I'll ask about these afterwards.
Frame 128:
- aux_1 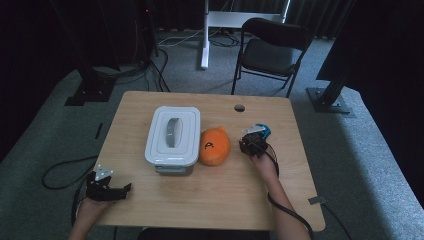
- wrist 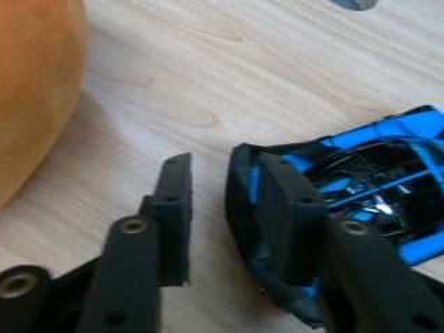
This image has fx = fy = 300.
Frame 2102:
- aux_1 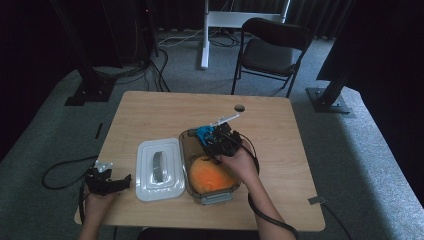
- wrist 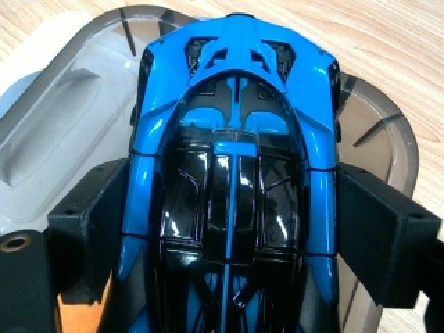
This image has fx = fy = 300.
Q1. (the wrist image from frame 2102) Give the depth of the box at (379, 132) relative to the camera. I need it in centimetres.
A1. About 13.5 cm.

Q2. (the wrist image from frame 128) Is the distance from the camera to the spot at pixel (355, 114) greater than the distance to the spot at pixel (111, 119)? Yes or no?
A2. yes

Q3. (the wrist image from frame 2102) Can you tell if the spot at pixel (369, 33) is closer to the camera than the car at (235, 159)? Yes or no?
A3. no

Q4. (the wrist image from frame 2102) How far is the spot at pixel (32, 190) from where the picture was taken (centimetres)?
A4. It's roughly 24.5 cm from the lens.

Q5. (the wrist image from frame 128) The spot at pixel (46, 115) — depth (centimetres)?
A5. Maybe 8.7 cm.

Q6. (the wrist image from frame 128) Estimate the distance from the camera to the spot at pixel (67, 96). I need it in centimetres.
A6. 9.6 cm from the camera.

